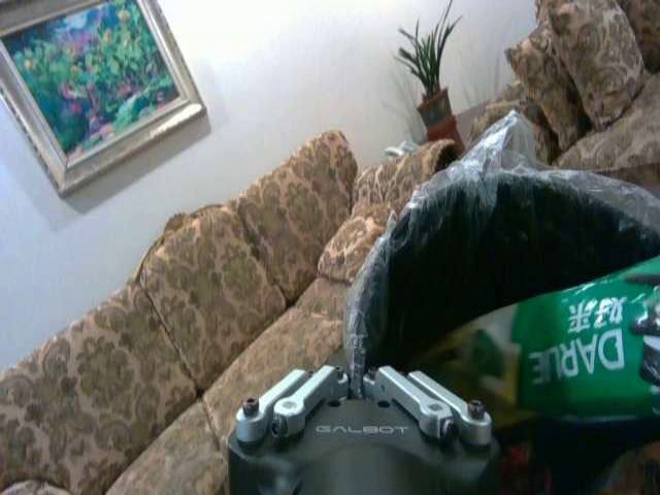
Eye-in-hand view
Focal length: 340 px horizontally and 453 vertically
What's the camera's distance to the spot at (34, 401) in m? 1.35 m, roughly.
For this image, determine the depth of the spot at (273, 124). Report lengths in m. The depth is 2.23 m.
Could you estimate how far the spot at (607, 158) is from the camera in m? 1.23 m, roughly.
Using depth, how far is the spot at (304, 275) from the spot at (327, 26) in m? Approximately 1.47 m.
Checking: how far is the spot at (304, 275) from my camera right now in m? That's 1.87 m.
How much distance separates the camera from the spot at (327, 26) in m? The spot at (327, 26) sits about 2.46 m away.
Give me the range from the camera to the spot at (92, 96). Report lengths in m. Its depth is about 1.73 m.
